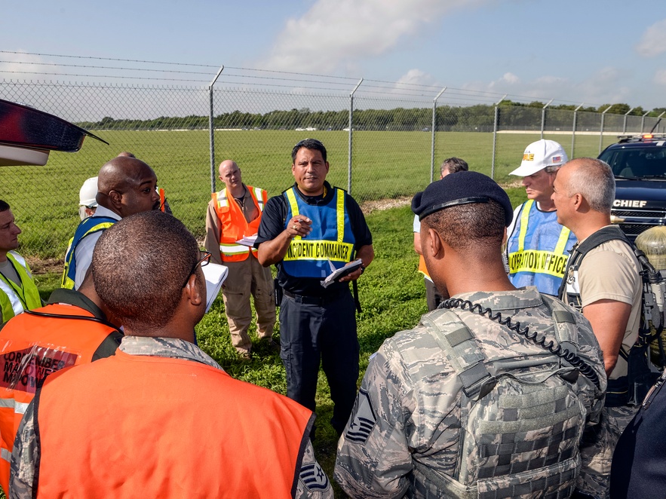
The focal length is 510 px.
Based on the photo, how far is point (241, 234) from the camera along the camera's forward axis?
5517 mm

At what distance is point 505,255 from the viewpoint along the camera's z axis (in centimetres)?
365

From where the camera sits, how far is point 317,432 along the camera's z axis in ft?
13.3

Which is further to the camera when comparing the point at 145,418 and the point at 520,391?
the point at 520,391

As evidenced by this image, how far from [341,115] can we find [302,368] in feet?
25.3

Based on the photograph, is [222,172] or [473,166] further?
[473,166]

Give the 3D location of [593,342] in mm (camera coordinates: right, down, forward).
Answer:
(855, 306, 1687)

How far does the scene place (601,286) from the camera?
2.39 meters

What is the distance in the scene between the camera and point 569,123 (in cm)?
2005

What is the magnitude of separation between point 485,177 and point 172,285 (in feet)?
3.63

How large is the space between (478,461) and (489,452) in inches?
1.7

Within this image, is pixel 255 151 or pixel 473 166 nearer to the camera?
pixel 255 151

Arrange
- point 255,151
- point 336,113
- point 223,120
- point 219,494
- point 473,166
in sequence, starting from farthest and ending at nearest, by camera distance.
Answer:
point 473,166 → point 255,151 → point 336,113 → point 223,120 → point 219,494

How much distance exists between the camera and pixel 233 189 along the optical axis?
559cm

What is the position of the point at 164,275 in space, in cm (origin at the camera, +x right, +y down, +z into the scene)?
(-49, 8, 146)

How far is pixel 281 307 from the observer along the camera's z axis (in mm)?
3823

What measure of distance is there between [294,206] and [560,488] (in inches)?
101

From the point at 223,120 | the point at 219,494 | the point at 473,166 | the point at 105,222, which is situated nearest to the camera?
the point at 219,494

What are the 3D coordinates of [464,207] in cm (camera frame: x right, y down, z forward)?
(44, -14, 170)

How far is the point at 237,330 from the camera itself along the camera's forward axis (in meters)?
5.29

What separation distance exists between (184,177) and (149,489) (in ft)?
53.8

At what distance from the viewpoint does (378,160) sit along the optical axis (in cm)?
2382

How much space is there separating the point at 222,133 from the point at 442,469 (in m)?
8.19
